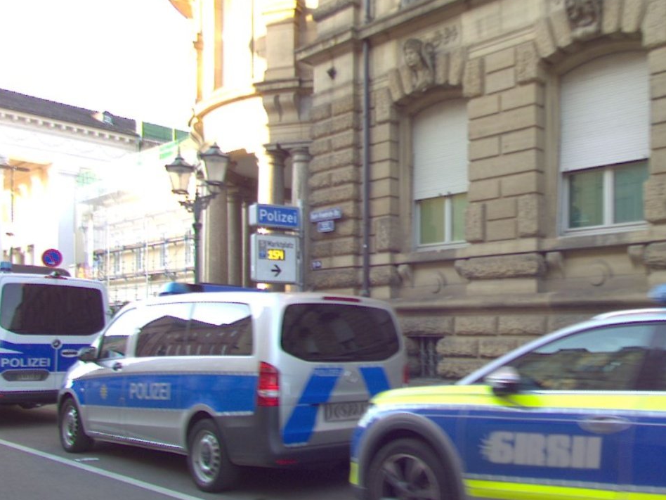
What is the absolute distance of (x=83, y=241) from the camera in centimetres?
5917

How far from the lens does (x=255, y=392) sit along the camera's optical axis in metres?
6.17

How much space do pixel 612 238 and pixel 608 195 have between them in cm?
100

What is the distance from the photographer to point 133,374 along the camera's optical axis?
7.83 meters

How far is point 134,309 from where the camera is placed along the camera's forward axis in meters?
8.06

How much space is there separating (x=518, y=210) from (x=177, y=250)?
134 ft

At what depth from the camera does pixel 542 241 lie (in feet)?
37.4

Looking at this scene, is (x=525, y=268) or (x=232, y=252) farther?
(x=232, y=252)

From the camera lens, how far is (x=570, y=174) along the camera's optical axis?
38.5 ft

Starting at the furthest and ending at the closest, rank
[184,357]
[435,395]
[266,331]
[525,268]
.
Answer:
[525,268] > [184,357] > [266,331] > [435,395]

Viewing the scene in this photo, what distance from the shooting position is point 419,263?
1360 cm

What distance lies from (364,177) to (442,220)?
1.83 metres

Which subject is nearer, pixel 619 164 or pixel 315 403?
pixel 315 403

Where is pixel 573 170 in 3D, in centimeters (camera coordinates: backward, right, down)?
(-1152, 406, -133)

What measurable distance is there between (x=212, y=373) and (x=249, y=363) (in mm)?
548

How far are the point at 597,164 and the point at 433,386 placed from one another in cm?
742

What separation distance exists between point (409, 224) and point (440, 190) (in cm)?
96

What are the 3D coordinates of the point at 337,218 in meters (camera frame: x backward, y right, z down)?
(-14.92, 0.14, -0.63)

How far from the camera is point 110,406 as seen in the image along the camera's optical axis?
26.9ft

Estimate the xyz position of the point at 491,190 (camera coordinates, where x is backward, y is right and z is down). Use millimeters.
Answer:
(-12220, 2798, -1025)

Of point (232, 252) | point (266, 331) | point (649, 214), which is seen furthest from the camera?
point (232, 252)

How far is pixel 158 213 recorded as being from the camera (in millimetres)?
52623

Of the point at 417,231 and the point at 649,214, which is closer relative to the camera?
the point at 649,214
